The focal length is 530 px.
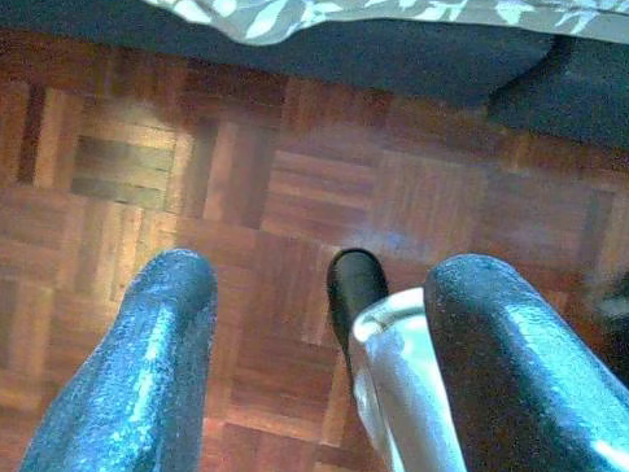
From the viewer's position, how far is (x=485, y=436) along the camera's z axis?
7.8 centimetres

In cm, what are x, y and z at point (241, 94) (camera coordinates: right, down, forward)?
(-9.1, -17.6, 64.7)

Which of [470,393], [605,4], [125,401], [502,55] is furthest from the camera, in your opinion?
[502,55]

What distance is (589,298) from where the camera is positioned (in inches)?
26.28

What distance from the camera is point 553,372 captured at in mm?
65

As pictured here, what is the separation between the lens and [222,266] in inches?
25.97

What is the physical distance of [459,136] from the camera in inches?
25.71

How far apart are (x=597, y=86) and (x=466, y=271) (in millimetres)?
392

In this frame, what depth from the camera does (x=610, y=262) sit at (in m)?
0.660

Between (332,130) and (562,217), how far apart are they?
304mm

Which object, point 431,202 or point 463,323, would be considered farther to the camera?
point 431,202

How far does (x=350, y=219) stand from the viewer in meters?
0.656

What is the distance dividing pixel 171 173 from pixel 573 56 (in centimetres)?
45.5

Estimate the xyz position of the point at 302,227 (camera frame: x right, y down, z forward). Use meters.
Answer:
(-0.016, -0.010, 0.657)

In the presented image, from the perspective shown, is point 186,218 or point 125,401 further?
point 186,218

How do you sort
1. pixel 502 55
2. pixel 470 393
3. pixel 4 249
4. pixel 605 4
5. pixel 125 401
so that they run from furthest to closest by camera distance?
pixel 4 249 → pixel 502 55 → pixel 605 4 → pixel 470 393 → pixel 125 401

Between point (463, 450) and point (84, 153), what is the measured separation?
659 millimetres

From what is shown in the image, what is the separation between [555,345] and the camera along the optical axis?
69 mm

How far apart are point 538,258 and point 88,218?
22.46 inches

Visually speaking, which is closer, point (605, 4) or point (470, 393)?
point (470, 393)

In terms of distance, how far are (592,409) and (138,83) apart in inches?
26.37

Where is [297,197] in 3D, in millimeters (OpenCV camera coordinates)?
(-22, -47, 655)

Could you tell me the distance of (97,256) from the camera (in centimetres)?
65.4
